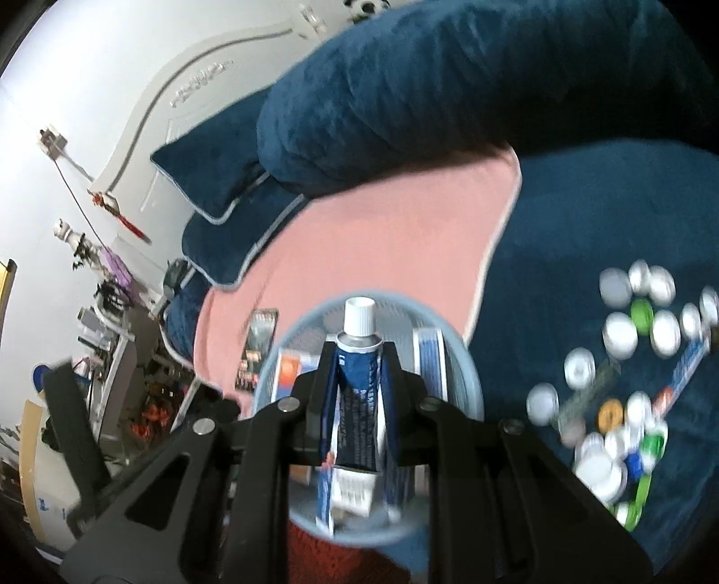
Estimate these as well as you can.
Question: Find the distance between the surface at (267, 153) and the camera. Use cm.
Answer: 60.2 cm

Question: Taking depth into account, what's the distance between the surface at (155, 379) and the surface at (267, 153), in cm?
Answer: 79.4 cm

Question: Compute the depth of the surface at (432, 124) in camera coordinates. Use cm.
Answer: 37.5 cm

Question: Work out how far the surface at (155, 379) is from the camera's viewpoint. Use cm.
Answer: 71.0 cm

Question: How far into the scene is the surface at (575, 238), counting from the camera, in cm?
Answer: 25.8 cm

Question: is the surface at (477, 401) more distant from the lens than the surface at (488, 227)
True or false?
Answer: false

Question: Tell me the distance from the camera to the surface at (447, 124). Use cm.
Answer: 36.5 cm

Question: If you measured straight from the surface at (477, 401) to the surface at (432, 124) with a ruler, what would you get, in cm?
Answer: 39.7 cm

